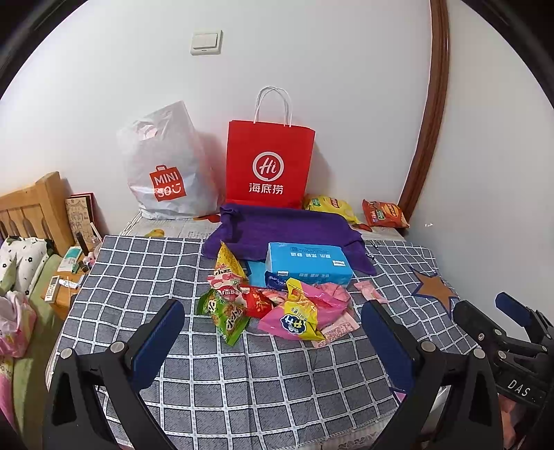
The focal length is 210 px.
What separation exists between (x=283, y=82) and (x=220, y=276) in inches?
21.88

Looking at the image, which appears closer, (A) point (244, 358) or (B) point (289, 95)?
(A) point (244, 358)

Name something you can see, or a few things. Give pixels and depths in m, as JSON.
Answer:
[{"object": "pink bag", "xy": [322, 301], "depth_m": 0.312}, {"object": "checked cloth", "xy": [242, 374], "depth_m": 0.242}, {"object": "green packet", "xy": [225, 315], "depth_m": 0.287}, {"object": "blue box", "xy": [308, 263], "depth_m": 0.382}, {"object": "yellow packet", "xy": [301, 315], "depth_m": 0.284}, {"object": "white bag", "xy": [170, 170], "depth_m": 0.476}]

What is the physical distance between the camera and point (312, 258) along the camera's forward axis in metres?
0.39

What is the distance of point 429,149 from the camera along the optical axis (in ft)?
1.95

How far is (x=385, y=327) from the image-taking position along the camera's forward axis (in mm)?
79

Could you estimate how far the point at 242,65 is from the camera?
0.45 meters

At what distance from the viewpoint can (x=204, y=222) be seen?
569 mm

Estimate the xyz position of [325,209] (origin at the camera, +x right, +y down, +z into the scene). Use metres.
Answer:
(0.164, -0.098, 0.653)

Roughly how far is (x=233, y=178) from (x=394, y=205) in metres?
0.61

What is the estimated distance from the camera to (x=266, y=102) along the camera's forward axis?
0.53 m

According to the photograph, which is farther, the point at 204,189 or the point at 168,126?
the point at 204,189

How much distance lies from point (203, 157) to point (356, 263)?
47.6cm

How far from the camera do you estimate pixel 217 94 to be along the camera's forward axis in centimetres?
49.9

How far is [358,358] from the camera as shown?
281 mm

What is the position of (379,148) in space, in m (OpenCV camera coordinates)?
(0.382, -0.330, 0.645)

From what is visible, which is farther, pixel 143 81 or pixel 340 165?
pixel 340 165

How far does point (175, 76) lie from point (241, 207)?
46.4cm
